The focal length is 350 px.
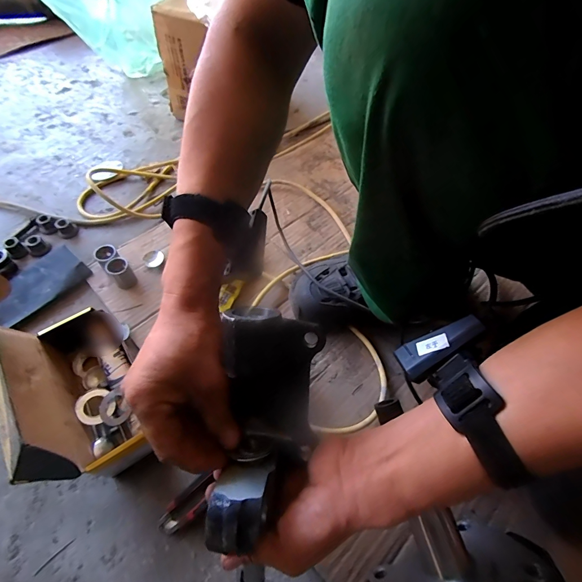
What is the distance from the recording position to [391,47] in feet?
0.477

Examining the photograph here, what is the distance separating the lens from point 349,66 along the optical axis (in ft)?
0.541

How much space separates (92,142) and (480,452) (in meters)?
0.809

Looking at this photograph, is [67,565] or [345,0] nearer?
[345,0]

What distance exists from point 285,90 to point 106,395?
1.225 feet

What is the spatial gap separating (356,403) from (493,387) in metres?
0.233

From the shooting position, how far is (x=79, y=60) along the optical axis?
33.77 inches

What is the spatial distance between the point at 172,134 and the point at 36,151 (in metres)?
0.257

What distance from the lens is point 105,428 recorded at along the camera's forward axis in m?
0.389

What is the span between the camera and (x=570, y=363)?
19.5 centimetres

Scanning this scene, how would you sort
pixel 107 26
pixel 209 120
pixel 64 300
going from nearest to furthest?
pixel 209 120 < pixel 64 300 < pixel 107 26

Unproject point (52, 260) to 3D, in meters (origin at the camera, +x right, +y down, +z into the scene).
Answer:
(-0.354, -0.045, 0.513)

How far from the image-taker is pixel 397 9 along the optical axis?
13.7 centimetres

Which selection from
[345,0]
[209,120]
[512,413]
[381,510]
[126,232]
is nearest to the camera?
[345,0]

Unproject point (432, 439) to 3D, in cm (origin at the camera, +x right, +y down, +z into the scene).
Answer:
(9.5, 10.0, 23.4)

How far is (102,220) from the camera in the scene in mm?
575

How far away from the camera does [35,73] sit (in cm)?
81.4

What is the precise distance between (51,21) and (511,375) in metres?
1.315

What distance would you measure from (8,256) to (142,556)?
44.9 cm

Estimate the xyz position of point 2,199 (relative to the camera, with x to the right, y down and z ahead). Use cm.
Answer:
(-49.3, -15.6, 59.2)

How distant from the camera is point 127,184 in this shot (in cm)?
63.1

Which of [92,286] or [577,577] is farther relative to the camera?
[92,286]

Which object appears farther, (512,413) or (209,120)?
(209,120)
